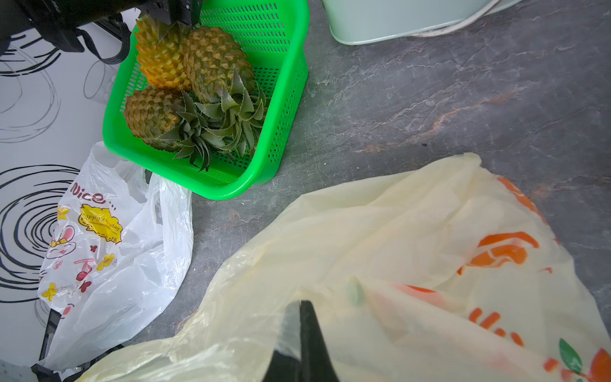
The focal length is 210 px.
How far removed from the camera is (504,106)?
0.23 meters

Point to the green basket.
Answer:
(288, 99)

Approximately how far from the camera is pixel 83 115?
1.925 ft

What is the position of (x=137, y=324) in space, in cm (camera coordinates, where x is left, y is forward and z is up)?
(29.8, 39.3, -23.2)

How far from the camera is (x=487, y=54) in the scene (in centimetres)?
24.3

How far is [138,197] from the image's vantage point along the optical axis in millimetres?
416

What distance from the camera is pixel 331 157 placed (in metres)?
0.30

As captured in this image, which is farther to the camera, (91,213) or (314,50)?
(91,213)

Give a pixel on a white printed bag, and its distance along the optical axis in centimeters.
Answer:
(132, 264), 39.3 centimeters

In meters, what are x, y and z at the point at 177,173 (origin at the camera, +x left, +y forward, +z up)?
(0.162, 0.283, 0.021)

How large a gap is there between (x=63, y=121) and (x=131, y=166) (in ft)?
1.02

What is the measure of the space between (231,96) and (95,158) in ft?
1.27

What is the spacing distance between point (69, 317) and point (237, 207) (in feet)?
1.17

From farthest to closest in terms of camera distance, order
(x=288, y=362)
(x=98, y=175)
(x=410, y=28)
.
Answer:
(x=98, y=175) → (x=410, y=28) → (x=288, y=362)

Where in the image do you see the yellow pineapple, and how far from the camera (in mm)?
(158,56), 343 mm

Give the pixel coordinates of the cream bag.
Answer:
(363, 231)

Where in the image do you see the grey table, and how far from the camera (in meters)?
(429, 99), 0.261 meters

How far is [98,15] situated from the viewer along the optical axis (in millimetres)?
217

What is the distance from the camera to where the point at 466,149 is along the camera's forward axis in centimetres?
23.8

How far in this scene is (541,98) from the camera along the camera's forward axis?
218 mm

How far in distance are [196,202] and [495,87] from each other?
0.46 metres

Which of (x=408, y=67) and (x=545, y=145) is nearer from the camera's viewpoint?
(x=545, y=145)
